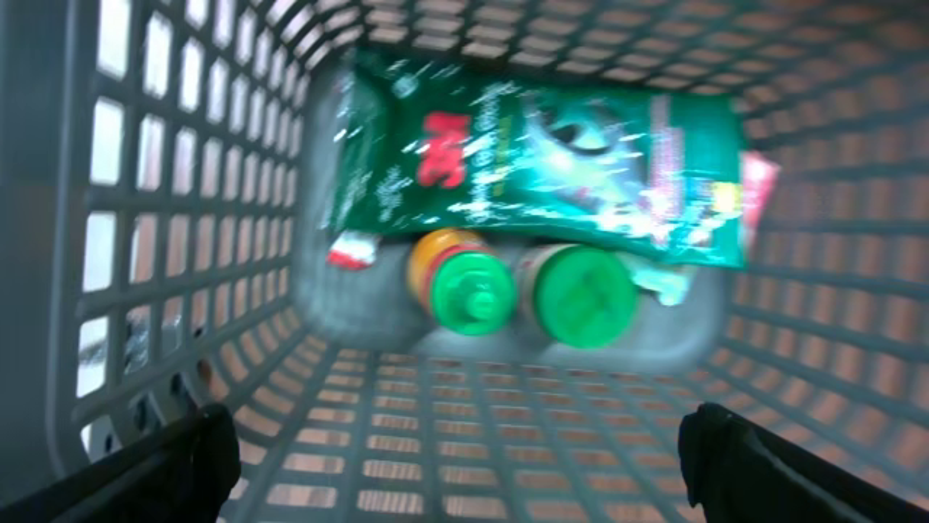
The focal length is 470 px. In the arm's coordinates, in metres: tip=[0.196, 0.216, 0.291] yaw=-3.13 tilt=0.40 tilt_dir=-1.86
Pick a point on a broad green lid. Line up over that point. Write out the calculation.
Broad green lid: pixel (472, 292)
Going straight down, the gripper lands at: (423, 292)
Error right in the image: about 0.027 m
Error up in the image: about 0.004 m
Image right, in the arm's axes = (cos(yaw), sin(yaw)) = (cos(-3.13), sin(-3.13)) = (-1.000, -0.012)
Image up, in the arm's axes = (-sin(yaw), cos(yaw)) = (0.012, -1.000)
Move = error right * image right + error up * image up = 0.027 * (-1.000, -0.012) + 0.004 * (0.012, -1.000) = (-0.027, -0.004) m
New position = tip + move = (0.196, 0.216) + (-0.027, -0.004) = (0.169, 0.212) m
Length of the move = sqrt((-0.027)^2 + (-0.004)^2) = 0.027 m
Already lined up (within 0.02 m)? 0.027 >= 0.02, so no
